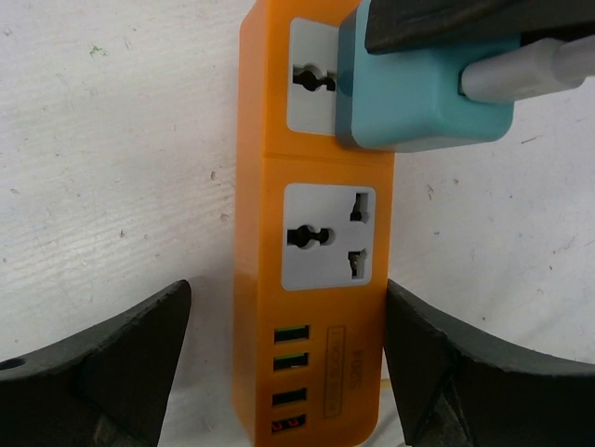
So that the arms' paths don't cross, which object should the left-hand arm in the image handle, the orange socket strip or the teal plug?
The orange socket strip.

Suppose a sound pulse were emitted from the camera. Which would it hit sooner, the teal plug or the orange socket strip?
The teal plug.

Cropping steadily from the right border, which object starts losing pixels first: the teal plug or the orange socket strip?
The teal plug.

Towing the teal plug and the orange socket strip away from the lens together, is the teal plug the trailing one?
Yes.

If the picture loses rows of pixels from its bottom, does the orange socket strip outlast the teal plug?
No.

